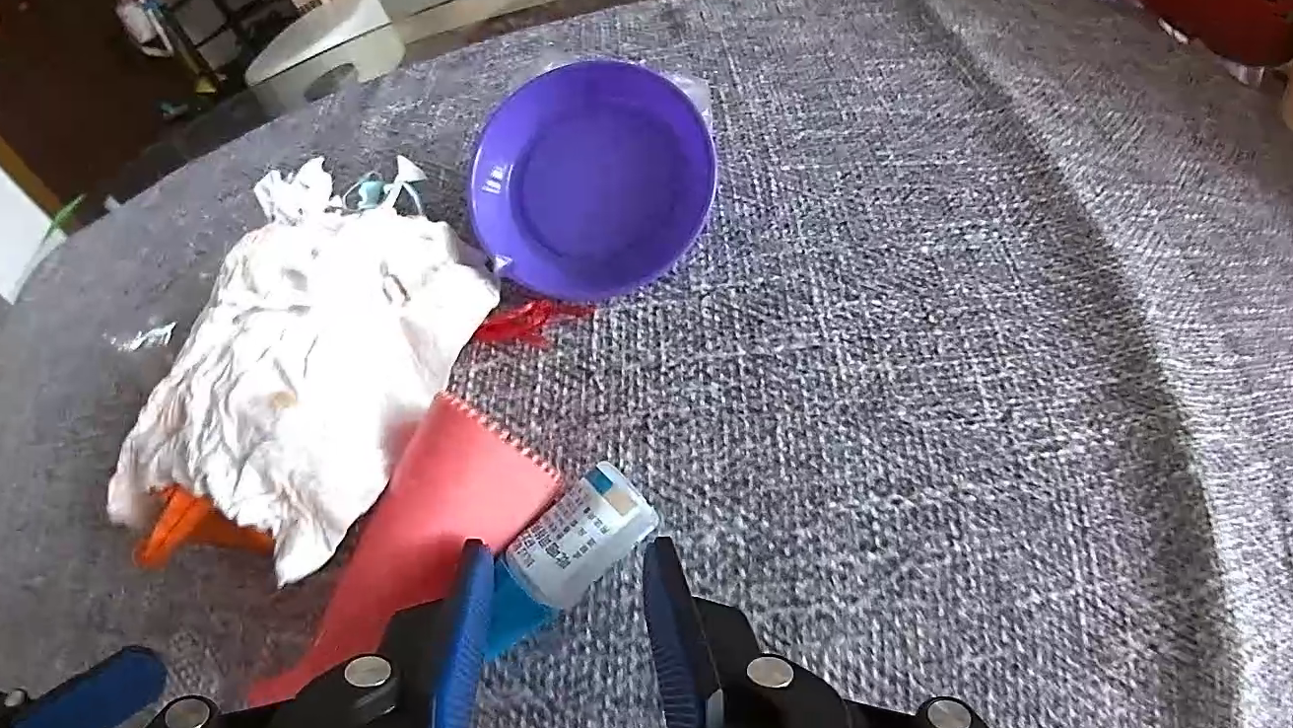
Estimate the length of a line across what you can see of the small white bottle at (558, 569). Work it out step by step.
Physical size ~ 1.9 cm
Opposite edges: (523, 530), (582, 595)
Size in the image = sqrt((582 - 523)**2 + (595 - 530)**2) = 88 px
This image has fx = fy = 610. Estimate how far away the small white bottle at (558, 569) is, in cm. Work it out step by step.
Distance = focal length * physical size / size in the image = 610 * 1.9 / 88 = 13.2 cm
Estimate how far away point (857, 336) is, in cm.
14.7
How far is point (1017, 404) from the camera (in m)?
0.123
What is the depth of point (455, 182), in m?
0.235
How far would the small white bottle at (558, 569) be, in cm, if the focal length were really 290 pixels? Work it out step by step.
Distance = focal length * physical size / size in the image = 290 * 1.9 / 88 = 6.3 cm
